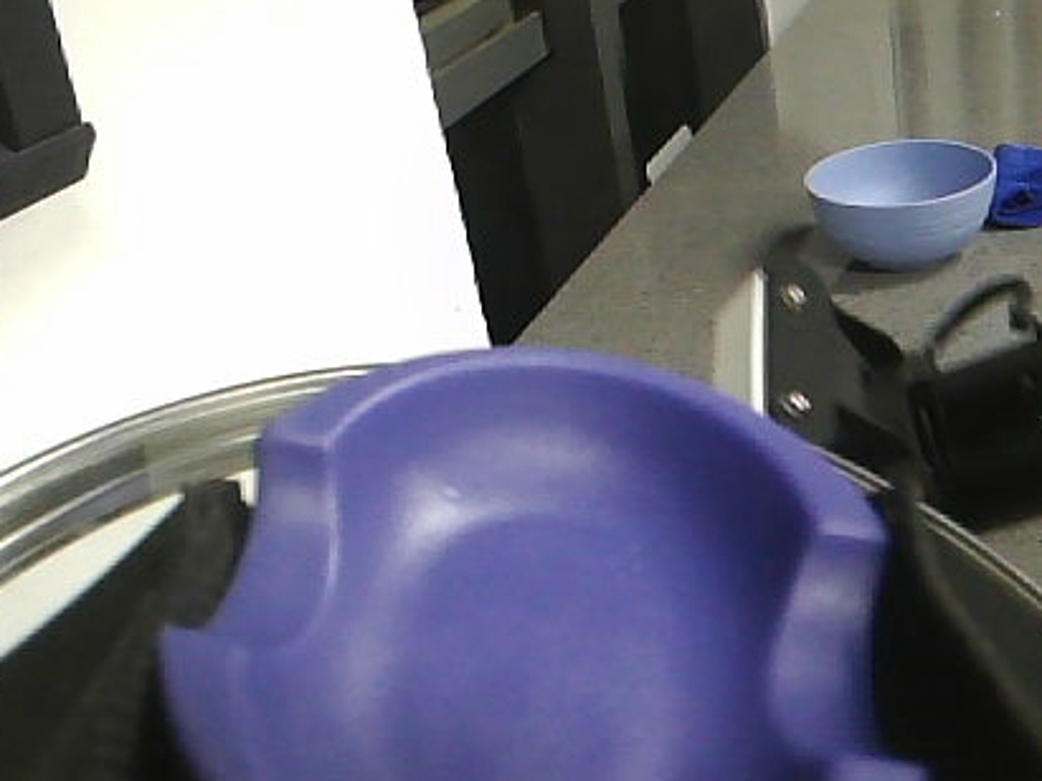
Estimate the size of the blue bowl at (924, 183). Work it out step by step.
Physical span ≈ 12.7 cm
Opposite edges: (812, 205), (987, 205)
Span in pixels = 987 - 812 = 175 px
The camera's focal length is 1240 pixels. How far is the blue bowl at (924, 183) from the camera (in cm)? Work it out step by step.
Distance = focal length · physical span / span in pixels = 1240 · 12.7 / 175 = 90.0 cm
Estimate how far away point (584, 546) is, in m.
0.105
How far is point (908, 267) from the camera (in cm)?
95.8
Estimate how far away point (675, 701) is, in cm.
9.3
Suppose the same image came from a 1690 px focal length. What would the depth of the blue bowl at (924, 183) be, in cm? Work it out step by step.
Distance = focal length · physical span / span in pixels = 1690 · 12.7 / 175 = 122.6 cm
